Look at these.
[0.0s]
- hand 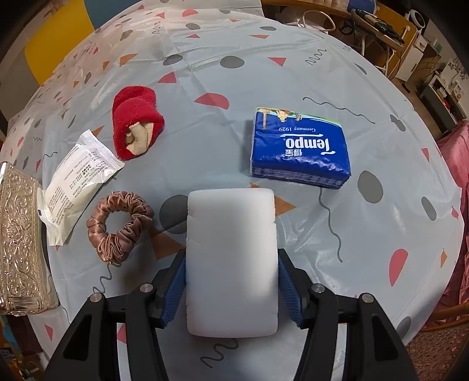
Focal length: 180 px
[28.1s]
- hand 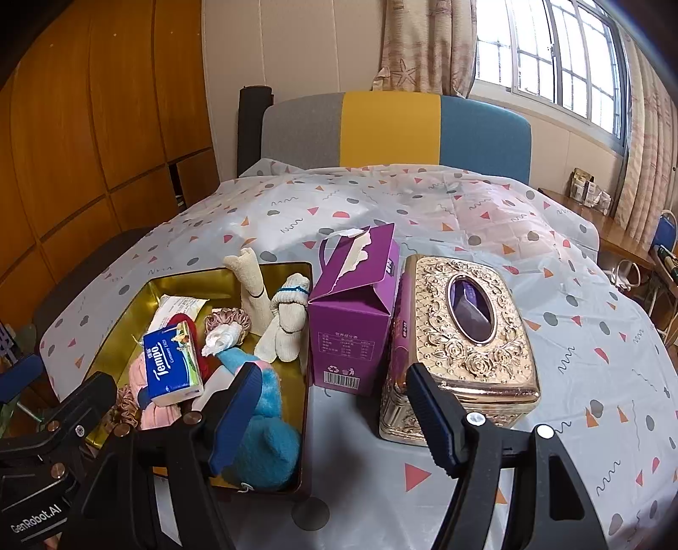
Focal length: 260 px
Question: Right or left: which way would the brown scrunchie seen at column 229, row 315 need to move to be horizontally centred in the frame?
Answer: right

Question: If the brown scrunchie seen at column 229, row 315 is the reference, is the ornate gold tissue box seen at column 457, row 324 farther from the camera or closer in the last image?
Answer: closer

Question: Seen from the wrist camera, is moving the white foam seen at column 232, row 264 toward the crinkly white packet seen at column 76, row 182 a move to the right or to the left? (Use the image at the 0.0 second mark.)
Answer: left

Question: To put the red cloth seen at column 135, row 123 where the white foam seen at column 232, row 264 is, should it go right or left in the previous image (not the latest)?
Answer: right

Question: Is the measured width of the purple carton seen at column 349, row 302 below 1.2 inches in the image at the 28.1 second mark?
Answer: no

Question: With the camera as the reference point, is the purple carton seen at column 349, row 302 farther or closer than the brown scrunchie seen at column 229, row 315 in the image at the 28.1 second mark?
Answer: closer

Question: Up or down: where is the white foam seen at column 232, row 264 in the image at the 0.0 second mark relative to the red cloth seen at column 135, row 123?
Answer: down

